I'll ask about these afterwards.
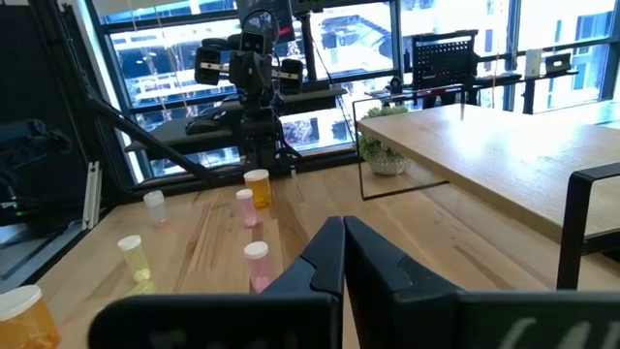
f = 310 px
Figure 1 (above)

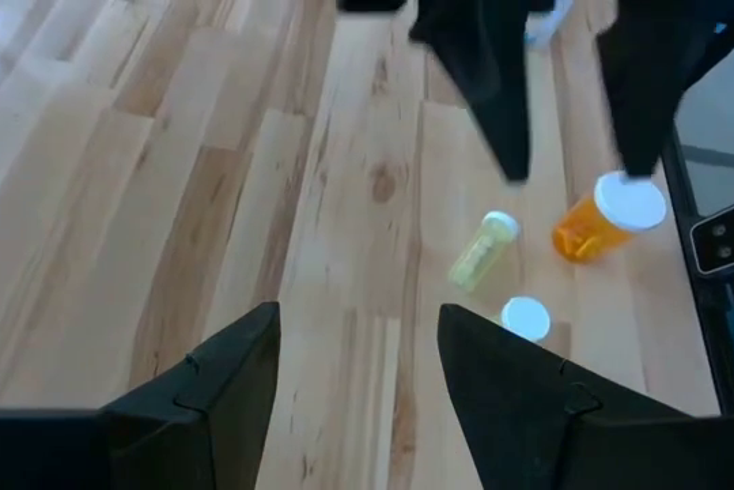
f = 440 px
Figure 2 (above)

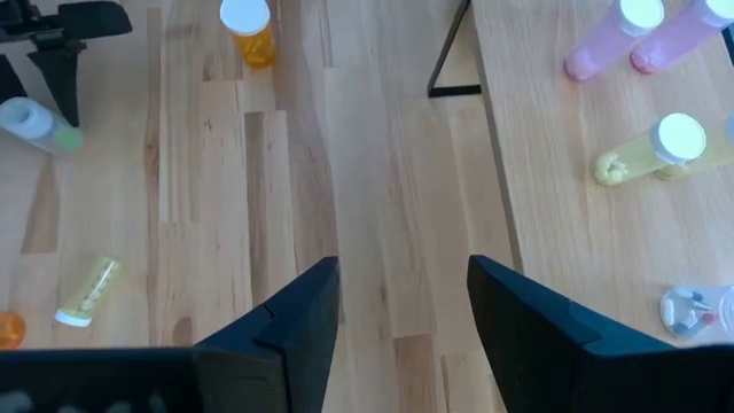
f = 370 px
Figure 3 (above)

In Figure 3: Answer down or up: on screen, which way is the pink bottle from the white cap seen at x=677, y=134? Up.
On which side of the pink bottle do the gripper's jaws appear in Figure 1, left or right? Right.
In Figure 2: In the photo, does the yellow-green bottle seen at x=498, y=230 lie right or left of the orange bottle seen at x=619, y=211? Left.
